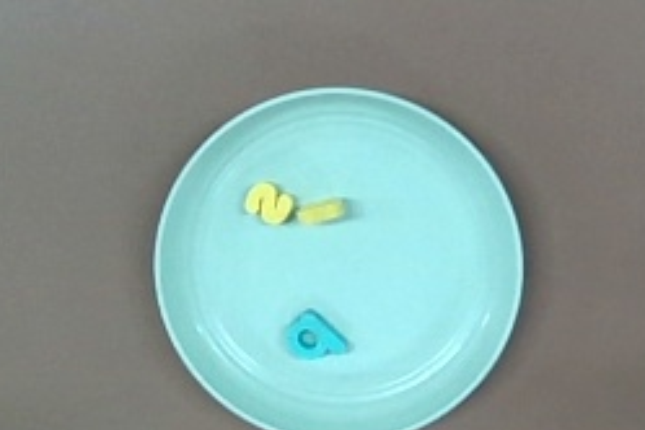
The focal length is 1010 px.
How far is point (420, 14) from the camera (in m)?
0.54
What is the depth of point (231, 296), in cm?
56.2
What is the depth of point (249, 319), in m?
0.56
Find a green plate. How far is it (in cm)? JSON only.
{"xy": [340, 265], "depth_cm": 56.2}
